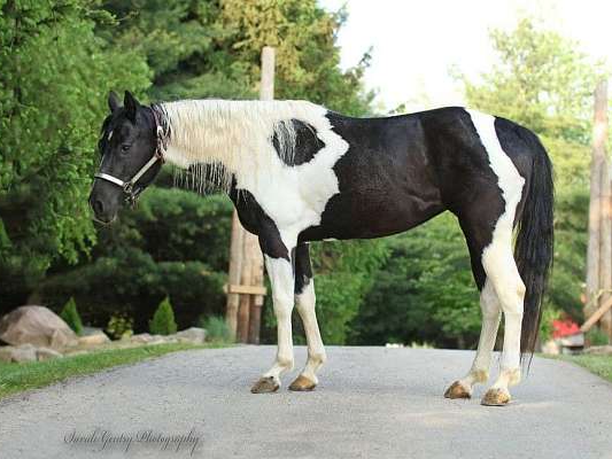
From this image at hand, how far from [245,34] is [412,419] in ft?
67.9

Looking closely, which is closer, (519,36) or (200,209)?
(200,209)

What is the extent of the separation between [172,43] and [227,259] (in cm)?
526

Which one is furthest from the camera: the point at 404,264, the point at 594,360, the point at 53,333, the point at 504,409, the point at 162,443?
the point at 404,264

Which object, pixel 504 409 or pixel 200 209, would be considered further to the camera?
pixel 200 209

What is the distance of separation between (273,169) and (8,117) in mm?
7522

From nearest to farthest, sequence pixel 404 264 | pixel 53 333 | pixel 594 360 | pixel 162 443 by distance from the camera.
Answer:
pixel 162 443, pixel 594 360, pixel 53 333, pixel 404 264

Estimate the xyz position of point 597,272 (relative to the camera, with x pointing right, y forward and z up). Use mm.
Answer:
(5959, 20758, -880)

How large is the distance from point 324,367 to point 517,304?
9.60 ft

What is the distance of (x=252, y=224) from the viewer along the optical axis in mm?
7685

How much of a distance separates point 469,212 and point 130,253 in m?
16.1

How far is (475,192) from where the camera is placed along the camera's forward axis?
7.31 meters

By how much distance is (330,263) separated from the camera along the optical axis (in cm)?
2648

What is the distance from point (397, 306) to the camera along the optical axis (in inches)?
1381

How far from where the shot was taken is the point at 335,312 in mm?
26731

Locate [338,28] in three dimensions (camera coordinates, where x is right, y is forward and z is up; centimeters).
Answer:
(85, 2686, 532)

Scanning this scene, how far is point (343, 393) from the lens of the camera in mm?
7647

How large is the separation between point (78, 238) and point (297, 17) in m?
10.7

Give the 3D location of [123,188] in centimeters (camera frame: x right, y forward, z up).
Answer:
(-138, 771, 31)

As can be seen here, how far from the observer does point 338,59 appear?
25.9 metres

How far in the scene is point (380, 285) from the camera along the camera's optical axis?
112ft

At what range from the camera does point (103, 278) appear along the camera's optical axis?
22.8 m
